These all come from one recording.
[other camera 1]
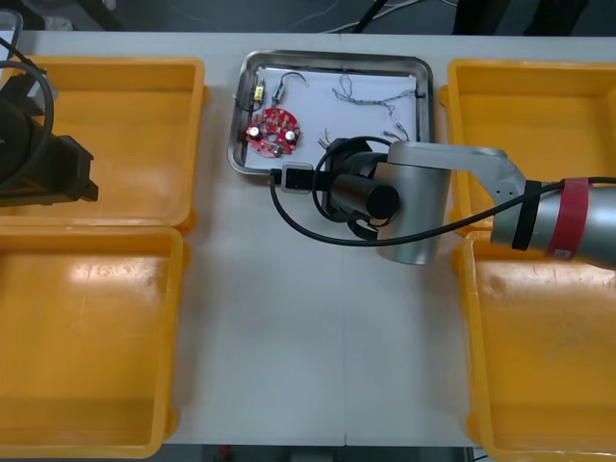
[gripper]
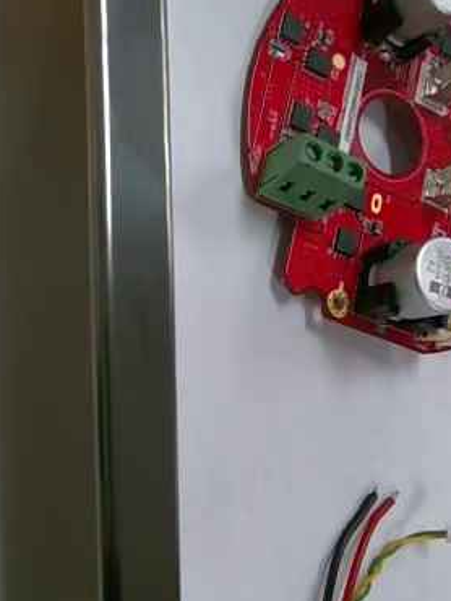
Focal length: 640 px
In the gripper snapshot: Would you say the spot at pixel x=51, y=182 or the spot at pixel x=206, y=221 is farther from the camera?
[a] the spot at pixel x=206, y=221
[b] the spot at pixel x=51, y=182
a
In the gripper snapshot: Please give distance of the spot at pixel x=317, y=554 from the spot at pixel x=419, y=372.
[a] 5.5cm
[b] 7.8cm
a
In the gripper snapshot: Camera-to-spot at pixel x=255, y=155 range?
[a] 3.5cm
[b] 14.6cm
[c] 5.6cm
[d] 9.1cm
b
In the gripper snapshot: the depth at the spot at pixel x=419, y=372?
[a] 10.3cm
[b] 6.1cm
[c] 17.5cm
c
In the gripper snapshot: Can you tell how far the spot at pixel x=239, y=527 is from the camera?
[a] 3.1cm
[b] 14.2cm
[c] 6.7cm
b
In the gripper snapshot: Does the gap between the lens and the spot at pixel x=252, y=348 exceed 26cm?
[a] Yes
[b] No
b
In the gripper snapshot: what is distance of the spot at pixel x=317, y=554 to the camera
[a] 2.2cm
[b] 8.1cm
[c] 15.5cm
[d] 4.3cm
c
